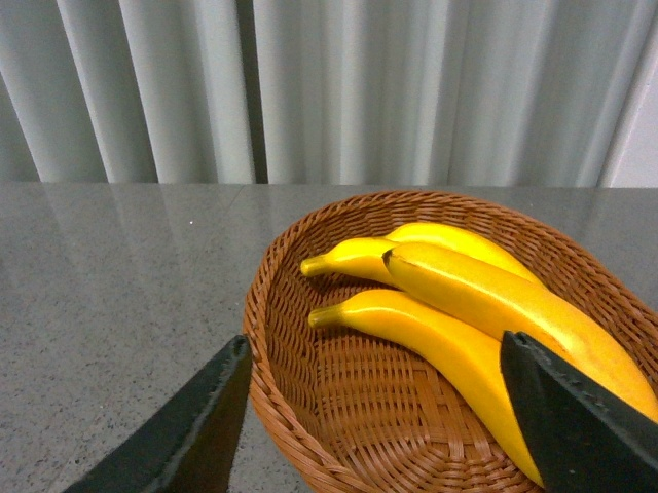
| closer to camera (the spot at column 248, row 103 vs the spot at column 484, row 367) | the spot at column 484, row 367 |
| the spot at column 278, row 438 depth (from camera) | 18.3 cm |
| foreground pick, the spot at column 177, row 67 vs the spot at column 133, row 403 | the spot at column 133, row 403 |
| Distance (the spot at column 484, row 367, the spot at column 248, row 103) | 49.9 cm |
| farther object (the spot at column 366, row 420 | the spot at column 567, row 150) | the spot at column 567, row 150 |
